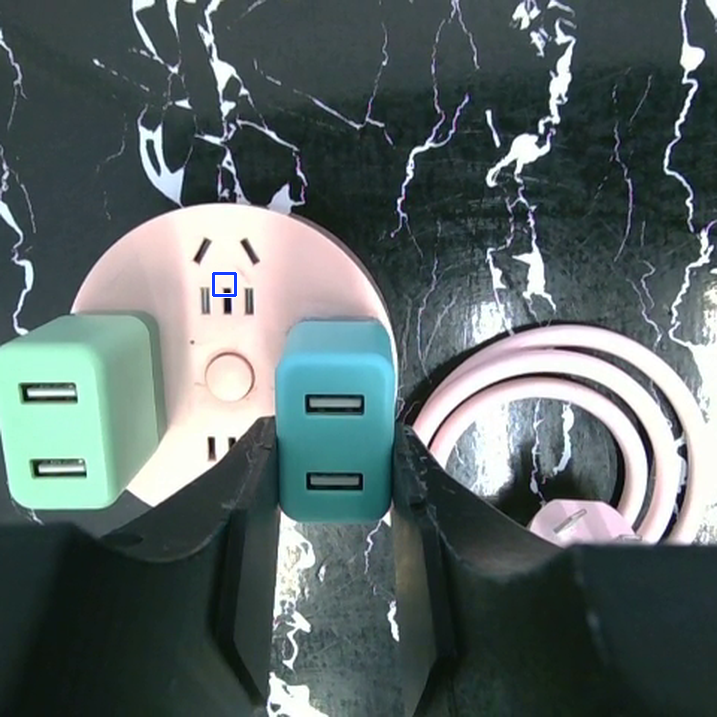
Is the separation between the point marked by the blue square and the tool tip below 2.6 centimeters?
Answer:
no
